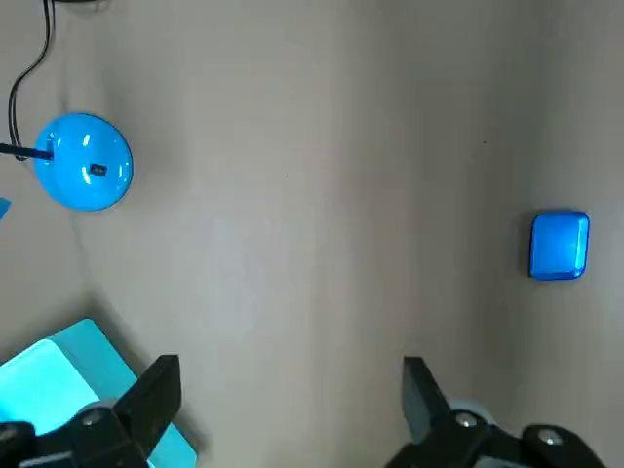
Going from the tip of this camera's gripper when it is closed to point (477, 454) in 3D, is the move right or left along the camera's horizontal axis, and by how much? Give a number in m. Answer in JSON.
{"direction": "right", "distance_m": 0.045}

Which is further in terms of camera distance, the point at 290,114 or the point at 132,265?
the point at 132,265

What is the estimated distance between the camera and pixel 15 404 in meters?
0.619

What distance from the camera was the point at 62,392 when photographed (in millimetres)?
617

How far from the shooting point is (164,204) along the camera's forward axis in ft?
1.881

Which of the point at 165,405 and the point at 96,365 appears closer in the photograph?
the point at 165,405

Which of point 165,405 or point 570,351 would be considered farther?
point 570,351

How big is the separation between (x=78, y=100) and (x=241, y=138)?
0.794ft

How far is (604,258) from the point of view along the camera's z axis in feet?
1.967

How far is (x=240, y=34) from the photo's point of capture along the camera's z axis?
53.3 cm

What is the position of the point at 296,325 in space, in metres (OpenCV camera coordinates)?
(-0.027, 0.138, 0.610)

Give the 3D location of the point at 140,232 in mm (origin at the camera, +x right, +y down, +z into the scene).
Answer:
(-266, -11, 581)

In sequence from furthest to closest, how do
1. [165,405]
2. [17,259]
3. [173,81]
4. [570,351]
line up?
[570,351], [17,259], [173,81], [165,405]

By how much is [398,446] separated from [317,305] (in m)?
0.293

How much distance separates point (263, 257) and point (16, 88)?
43.3cm

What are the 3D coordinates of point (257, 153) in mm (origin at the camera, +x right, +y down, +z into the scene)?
(-83, -127, 562)

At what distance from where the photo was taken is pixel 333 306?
1.985 ft

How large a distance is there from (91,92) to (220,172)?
0.217 meters

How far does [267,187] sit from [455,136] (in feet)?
0.955

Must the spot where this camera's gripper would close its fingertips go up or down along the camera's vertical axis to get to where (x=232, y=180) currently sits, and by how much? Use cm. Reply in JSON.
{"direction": "up", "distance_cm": 13.9}

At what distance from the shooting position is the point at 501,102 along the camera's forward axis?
1.816ft

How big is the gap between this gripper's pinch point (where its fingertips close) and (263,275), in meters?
0.444

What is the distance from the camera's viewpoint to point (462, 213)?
582 mm

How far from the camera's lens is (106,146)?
54.5 centimetres

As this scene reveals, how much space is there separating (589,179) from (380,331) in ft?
1.307

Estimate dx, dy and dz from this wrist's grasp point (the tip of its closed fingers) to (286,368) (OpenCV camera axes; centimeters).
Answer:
(-3.7, 16.2, 46.7)

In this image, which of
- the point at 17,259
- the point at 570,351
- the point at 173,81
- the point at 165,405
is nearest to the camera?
the point at 165,405
